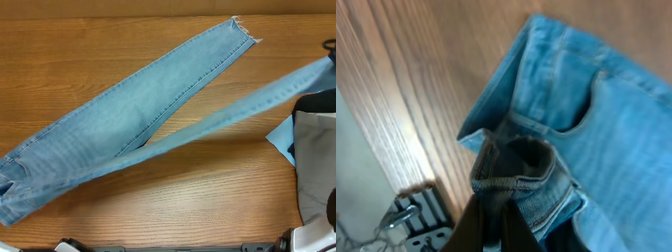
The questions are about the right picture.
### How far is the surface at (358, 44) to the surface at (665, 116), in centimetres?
approx. 39 centimetres

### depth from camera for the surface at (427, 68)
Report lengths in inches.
approx. 11 inches

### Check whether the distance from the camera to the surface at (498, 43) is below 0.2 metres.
no

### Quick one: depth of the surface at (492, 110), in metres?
approx. 0.28 metres

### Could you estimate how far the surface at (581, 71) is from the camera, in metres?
approx. 0.27 metres

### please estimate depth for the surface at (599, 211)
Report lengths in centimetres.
approx. 31 centimetres

